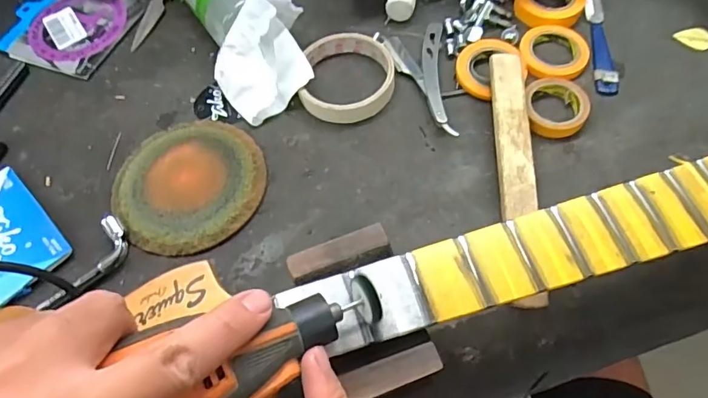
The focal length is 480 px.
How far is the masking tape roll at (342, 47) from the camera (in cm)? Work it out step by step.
Endpoints: (298, 91), (393, 91)
Physical size ≈ 8.2 cm
Apparent size = 393 - 298 = 95 px
Distance from the camera = focal length × physical size / apparent size = 480 × 8.2 / 95 = 41.4 cm
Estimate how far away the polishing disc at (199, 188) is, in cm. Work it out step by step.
Endpoints: (111, 187), (266, 187)
Physical size ≈ 12.3 cm
Apparent size = 266 - 111 = 155 px
Distance from the camera = focal length × physical size / apparent size = 480 × 12.3 / 155 = 38.1 cm
